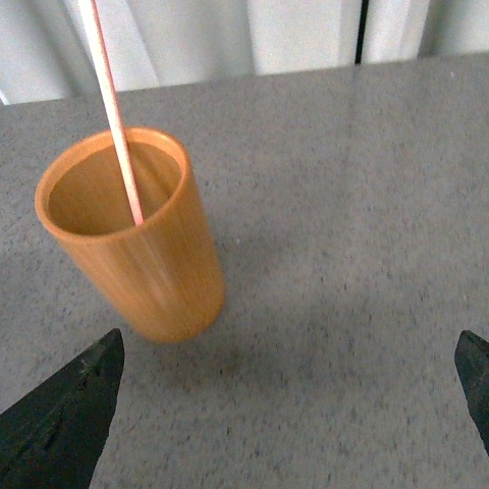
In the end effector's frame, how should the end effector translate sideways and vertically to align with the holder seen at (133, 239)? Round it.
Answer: Move the gripper 6 cm left and 2 cm down.
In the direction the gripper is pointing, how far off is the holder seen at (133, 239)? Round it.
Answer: I'd say 9 cm.
